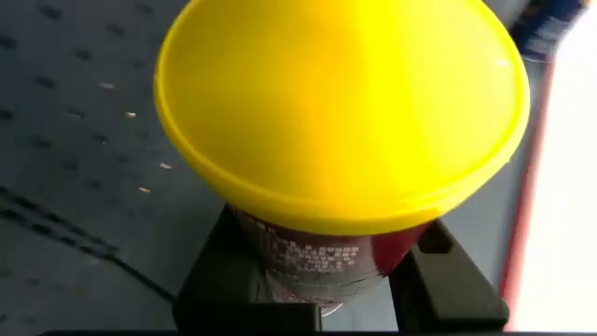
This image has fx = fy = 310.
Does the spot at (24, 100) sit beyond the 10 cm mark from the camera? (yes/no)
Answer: yes
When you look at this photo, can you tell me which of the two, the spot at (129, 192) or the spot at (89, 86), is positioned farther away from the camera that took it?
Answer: spot at (129, 192)
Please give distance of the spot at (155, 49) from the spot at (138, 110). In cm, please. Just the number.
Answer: 4.8
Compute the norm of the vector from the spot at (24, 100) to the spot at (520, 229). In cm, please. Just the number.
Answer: 36.0
